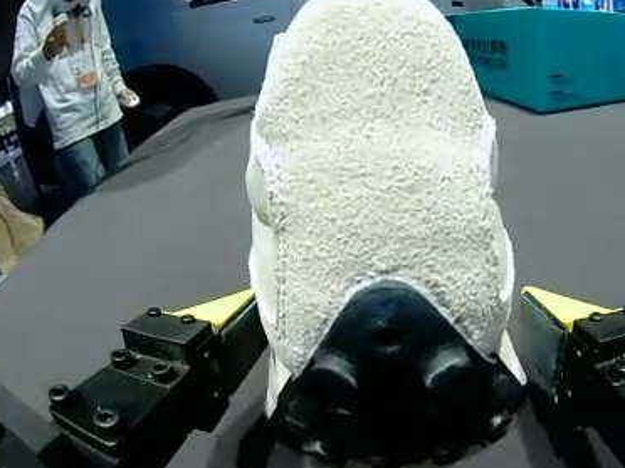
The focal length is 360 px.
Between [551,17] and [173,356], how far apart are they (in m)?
0.471

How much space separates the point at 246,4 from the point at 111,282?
8.237 feet

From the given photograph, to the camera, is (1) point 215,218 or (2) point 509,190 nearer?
(2) point 509,190

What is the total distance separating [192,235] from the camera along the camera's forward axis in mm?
266

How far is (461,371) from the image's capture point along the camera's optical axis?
0.196 feet

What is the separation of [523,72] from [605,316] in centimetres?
43.1

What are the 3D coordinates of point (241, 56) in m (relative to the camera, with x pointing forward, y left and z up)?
(2.305, 0.565, 1.234)

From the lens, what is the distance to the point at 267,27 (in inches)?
87.08

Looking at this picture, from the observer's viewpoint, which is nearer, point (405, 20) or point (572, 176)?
point (405, 20)

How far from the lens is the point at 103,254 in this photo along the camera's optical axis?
0.263m

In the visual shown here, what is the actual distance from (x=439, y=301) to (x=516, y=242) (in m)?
0.146

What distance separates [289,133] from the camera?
68 mm

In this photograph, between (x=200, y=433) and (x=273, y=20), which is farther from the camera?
(x=273, y=20)

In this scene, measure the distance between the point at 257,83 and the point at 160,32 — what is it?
34.20 inches

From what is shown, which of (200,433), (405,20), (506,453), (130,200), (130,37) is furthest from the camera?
(130,37)

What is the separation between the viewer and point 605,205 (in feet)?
0.582

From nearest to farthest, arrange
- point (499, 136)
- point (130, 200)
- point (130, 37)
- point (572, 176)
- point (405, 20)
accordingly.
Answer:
point (405, 20) → point (572, 176) → point (499, 136) → point (130, 200) → point (130, 37)

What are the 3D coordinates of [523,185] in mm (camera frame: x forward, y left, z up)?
(229, -155, 32)

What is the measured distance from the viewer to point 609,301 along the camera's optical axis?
119 millimetres

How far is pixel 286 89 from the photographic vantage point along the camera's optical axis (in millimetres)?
66

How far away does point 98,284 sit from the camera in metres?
0.226

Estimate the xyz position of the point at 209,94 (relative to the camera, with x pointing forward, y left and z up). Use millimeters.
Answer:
(2424, 802, 978)

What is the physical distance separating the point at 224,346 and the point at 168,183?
33.5cm
